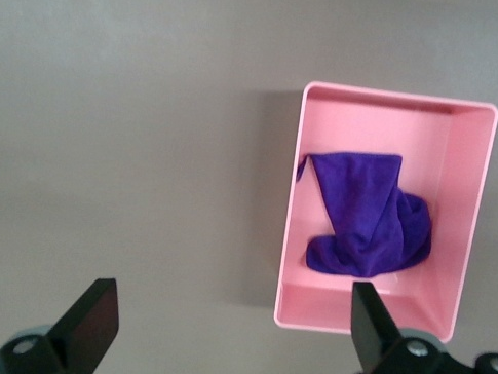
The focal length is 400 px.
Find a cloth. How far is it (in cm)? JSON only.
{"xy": [382, 223], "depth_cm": 57.0}
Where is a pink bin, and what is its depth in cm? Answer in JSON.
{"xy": [442, 136], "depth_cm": 58.7}
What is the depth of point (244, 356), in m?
0.639
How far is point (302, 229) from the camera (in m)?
0.609
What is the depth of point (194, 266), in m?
0.616
